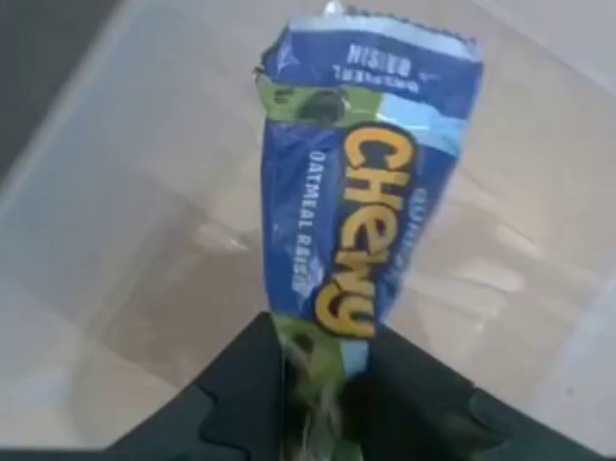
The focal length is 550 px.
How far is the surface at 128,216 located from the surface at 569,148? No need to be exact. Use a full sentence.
The direct distance between the surface at 128,216 and the surface at 569,148 works out to 13 centimeters.
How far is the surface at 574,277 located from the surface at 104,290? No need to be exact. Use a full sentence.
The direct distance between the surface at 574,277 and the surface at 104,290 works out to 14 centimeters.
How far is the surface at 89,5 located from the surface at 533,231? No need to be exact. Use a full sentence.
The direct distance between the surface at 89,5 and the surface at 533,231 works out to 15 centimeters.
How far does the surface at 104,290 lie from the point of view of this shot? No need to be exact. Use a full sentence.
The surface at 104,290 appears at a camera distance of 15 centimeters.
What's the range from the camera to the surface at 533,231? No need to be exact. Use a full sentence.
The distance between the lens and the surface at 533,231 is 17 centimeters.
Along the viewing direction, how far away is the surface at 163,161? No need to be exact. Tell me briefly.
The surface at 163,161 sits 16 centimeters from the camera.
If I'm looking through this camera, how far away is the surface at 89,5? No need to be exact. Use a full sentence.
Measured from the camera, the surface at 89,5 is 16 centimeters away.
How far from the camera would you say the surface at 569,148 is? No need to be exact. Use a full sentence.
The camera is separated from the surface at 569,148 by 17 centimeters.
